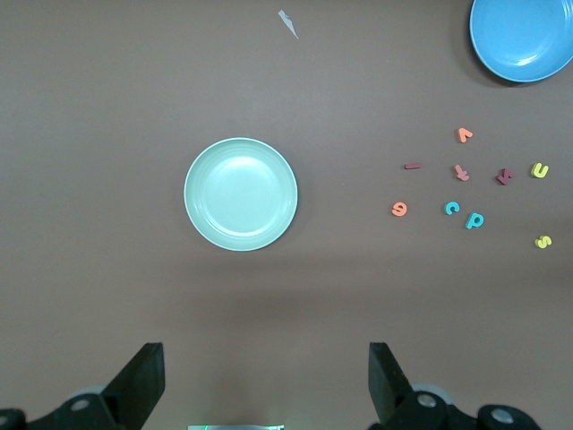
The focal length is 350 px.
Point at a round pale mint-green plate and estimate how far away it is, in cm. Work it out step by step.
Position in the image: (239, 192)
Edge pixels: (183, 194), (296, 194)
Apparent span = 296 - 183 = 113 px
Physical span: about 19.6 cm
Distance = focal length * physical span / apparent span = 350 * 19.6 / 113 = 60.7 cm
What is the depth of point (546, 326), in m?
0.673
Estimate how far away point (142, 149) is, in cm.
61.3
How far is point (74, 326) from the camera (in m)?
0.658
